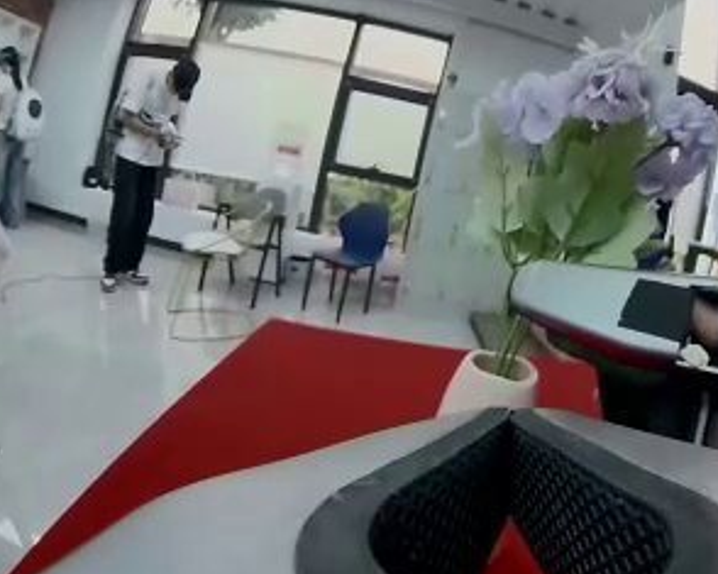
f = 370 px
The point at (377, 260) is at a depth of 2.64 m.
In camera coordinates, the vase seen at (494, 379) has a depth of 0.16 m.
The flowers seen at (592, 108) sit 0.12 m from the camera.
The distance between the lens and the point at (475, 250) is 2.80 m.
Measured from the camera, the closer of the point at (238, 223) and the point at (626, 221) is the point at (626, 221).
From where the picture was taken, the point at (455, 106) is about 2.58 m away.
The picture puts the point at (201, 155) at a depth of 3.63 m.
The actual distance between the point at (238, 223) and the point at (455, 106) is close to 1.85 m.
